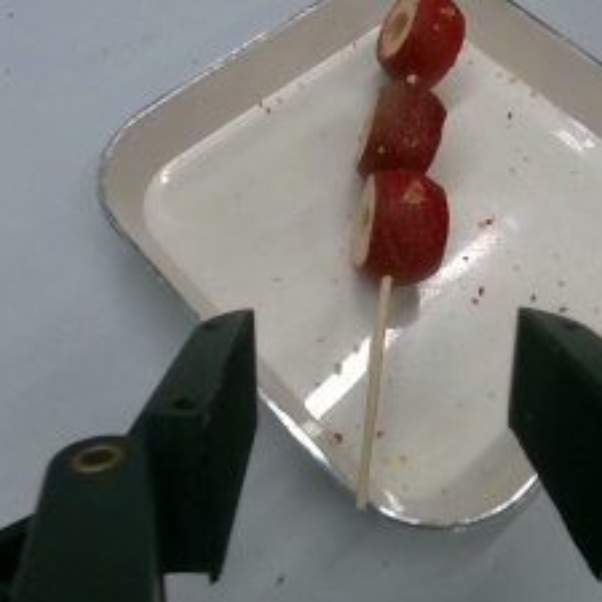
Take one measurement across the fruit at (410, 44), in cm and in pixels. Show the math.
Actual span: about 2.7 cm
Opposite edges: (378, 44), (461, 44)
Apparent span = 461 - 378 = 83 px
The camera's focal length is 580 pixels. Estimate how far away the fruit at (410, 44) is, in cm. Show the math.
Depth = focal length * actual span / apparent span = 580 * 2.7 / 83 = 18.9 cm
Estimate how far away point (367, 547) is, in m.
0.14
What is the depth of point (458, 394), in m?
0.16
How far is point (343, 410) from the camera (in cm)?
15.5
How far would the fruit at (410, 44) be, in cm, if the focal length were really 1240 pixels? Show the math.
Depth = focal length * actual span / apparent span = 1240 * 2.7 / 83 = 40.3 cm
